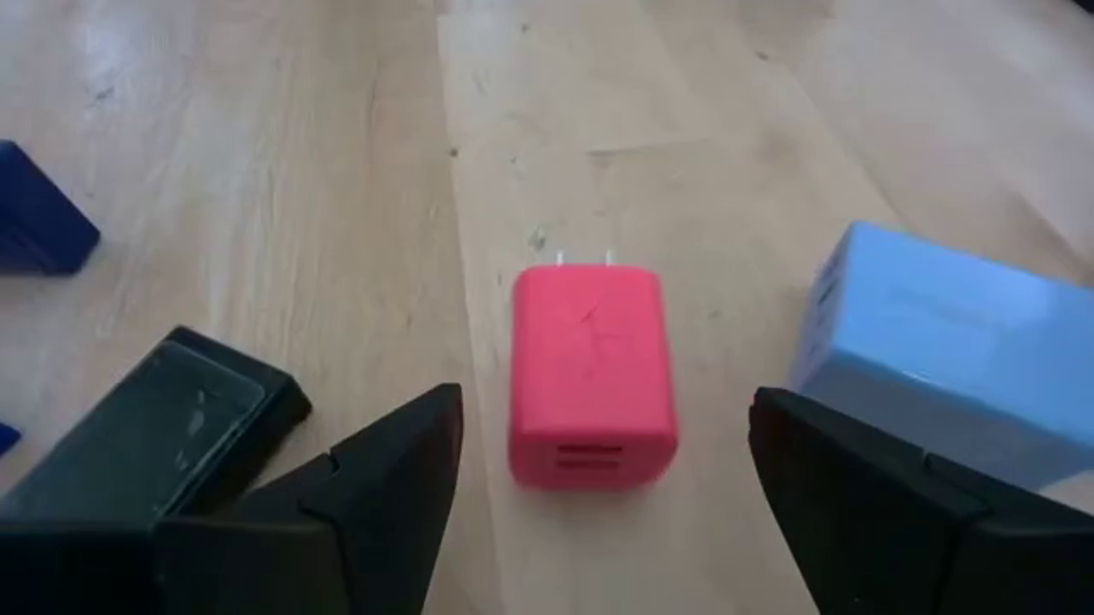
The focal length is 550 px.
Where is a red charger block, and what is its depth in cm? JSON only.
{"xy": [594, 412], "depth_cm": 9.8}
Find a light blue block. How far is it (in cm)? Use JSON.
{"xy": [947, 349], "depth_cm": 11.3}
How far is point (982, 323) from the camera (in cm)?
11.7
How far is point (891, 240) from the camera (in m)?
0.13
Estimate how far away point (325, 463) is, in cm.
7.0
